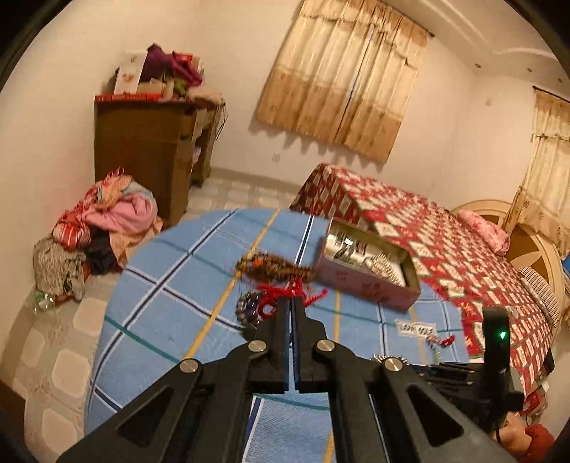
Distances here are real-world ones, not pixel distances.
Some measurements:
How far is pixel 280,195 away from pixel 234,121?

91.5 cm

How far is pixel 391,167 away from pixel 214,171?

201.6 cm

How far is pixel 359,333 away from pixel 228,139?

218.8 cm

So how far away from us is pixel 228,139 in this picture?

198.0 cm

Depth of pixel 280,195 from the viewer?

224.1 cm

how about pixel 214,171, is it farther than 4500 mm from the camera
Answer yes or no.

No

